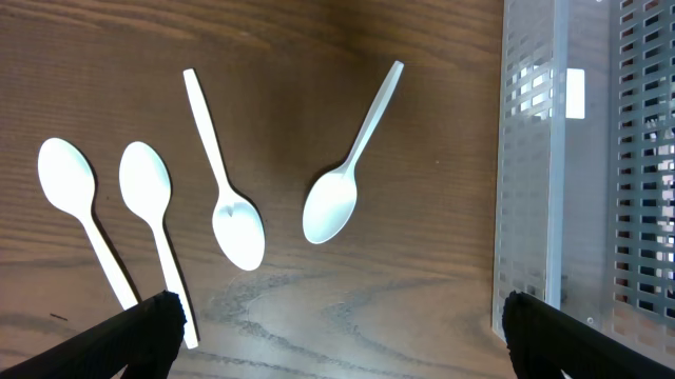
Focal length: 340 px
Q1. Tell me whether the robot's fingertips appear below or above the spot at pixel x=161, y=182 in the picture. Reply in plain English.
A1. The robot's fingertips appear below the spot at pixel x=161, y=182 in the picture.

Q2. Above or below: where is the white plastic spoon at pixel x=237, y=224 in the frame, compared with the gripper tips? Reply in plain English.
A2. In the frame, the white plastic spoon at pixel x=237, y=224 is above the gripper tips.

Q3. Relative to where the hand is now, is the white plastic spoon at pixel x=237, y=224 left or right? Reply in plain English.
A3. To grasp the white plastic spoon at pixel x=237, y=224, the jaws have to slide left.

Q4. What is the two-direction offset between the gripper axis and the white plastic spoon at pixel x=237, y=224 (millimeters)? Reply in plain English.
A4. In the end effector's frame, pointing the fingers straight at the white plastic spoon at pixel x=237, y=224 calls for a shift of 82 millimeters to the left and 74 millimeters down.

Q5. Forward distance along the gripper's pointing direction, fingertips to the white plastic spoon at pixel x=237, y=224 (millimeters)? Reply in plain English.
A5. The forward distance from the fingertips along the gripper's axis to the white plastic spoon at pixel x=237, y=224 is 164 millimeters.

